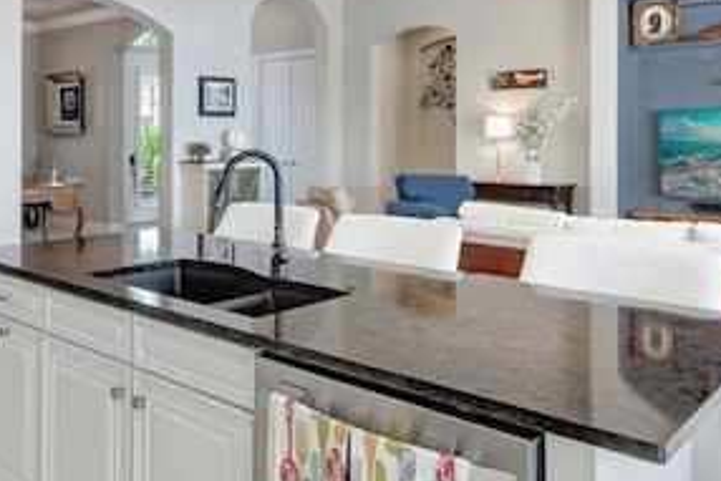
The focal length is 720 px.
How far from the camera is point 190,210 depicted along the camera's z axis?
6.67 metres

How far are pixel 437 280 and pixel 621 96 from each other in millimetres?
5255

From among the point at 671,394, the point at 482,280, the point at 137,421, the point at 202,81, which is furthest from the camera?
the point at 202,81

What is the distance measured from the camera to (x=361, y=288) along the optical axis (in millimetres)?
2111

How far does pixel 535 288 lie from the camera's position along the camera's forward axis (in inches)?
88.6

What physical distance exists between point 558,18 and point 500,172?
1593 mm

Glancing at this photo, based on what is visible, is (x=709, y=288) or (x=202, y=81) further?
(x=202, y=81)

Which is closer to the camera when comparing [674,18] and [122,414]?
[122,414]

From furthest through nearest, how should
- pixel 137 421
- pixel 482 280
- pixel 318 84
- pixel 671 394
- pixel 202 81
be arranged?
pixel 318 84 → pixel 202 81 → pixel 482 280 → pixel 137 421 → pixel 671 394

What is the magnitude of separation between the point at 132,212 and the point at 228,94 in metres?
3.18

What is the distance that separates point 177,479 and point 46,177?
27.6 feet

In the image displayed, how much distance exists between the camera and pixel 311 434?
1.49 metres

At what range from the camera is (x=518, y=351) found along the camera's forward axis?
1.61 meters

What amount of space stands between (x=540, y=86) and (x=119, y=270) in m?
5.97

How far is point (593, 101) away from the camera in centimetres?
687

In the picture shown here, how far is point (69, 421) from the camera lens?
209cm

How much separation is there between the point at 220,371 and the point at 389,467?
1.62ft

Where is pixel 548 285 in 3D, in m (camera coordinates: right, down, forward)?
(0.53, 0.12, 2.35)

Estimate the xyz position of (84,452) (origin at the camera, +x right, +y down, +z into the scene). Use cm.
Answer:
(-79, 60, 205)

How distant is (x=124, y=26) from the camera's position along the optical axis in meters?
8.75

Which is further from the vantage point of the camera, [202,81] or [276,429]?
[202,81]

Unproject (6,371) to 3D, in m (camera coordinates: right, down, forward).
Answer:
(-1.17, 0.44, 2.29)

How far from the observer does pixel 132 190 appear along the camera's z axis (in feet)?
30.4
